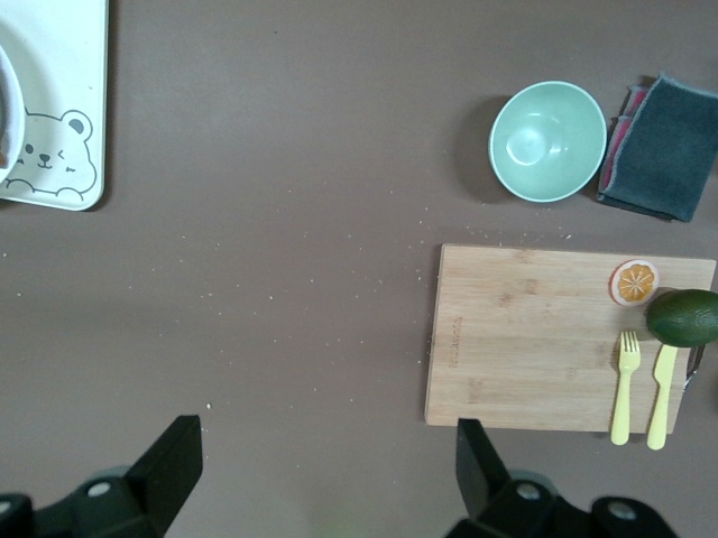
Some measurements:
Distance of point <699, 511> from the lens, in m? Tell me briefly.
Measured from the camera, point <699, 511> is 0.607 m away.
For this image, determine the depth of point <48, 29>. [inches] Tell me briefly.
Looking through the camera, point <48, 29> is about 18.1 in away.
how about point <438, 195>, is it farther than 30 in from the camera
no
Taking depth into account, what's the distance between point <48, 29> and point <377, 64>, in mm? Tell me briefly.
The estimated distance from point <377, 64> to point <48, 29> is 353 mm.
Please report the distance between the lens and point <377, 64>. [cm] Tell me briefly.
Point <377, 64> lies at roughly 47.3 cm from the camera.
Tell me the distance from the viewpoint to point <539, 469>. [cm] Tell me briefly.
From where the picture was taken, point <539, 469> is about 59.1 cm away.
